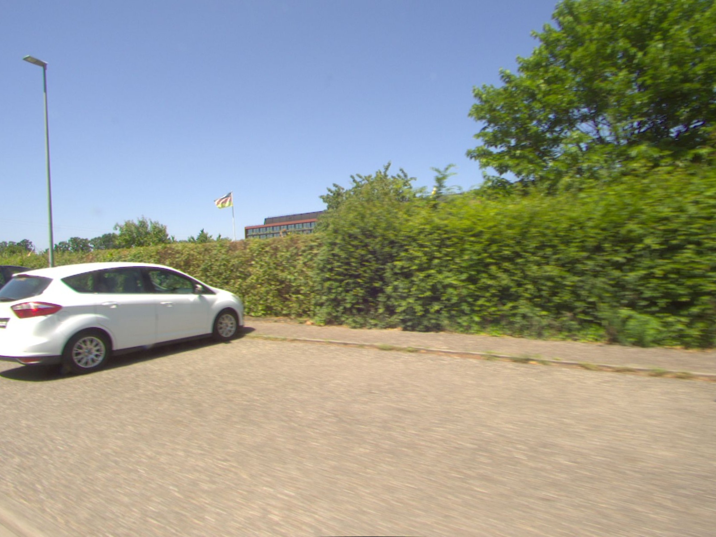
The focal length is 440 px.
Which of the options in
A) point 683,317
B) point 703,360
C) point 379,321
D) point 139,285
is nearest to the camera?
point 703,360

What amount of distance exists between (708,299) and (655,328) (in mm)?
776

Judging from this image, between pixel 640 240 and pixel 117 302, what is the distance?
8218 mm

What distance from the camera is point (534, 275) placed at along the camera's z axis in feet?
24.5

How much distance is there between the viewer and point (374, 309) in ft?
30.6

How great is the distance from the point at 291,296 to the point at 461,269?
468 centimetres

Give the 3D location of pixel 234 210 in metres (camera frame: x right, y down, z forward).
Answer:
(-7.42, -3.32, 26.59)

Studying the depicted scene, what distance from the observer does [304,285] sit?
1052 cm

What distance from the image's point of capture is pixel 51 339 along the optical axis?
6.26 metres

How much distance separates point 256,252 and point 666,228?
8696 millimetres

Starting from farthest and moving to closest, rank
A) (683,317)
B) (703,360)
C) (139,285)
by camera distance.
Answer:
(139,285)
(683,317)
(703,360)

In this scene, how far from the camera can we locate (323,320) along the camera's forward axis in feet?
32.9

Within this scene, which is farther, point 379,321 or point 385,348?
point 379,321

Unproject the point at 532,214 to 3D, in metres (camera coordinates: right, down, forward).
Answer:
(3.11, -0.93, 7.78)

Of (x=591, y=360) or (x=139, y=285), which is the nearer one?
(x=591, y=360)

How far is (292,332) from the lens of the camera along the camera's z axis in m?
9.02

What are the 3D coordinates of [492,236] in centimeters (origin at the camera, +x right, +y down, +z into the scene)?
(247, -56, 799)

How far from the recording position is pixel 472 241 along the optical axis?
26.6 ft

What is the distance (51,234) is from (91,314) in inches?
440

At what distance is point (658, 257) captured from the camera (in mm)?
6579

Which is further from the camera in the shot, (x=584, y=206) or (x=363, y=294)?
(x=363, y=294)

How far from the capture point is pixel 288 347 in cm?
794

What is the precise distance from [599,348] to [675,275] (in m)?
1.51
